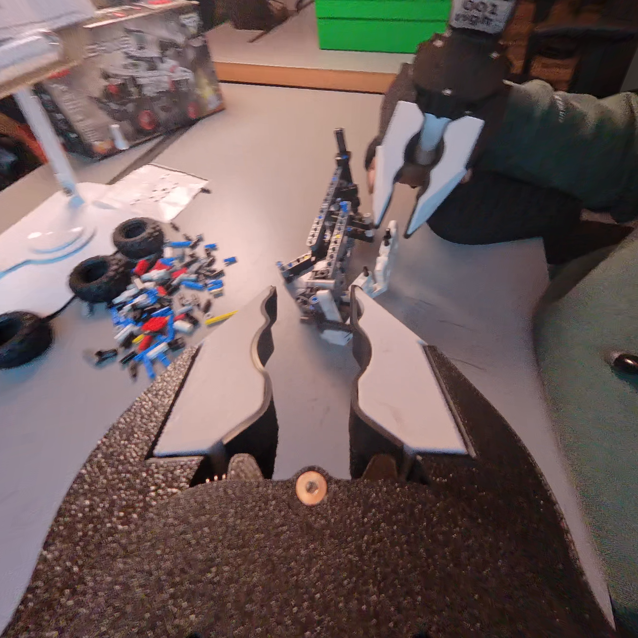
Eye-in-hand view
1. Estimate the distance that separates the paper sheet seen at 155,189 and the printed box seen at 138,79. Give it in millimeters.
203 mm
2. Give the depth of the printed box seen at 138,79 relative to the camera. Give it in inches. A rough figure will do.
17 in
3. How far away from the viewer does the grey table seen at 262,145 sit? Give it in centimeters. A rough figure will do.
46 cm
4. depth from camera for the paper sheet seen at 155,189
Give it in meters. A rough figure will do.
0.39 m
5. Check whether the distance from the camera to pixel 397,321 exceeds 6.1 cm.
Yes
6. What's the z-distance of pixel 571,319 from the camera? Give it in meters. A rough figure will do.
0.21 m
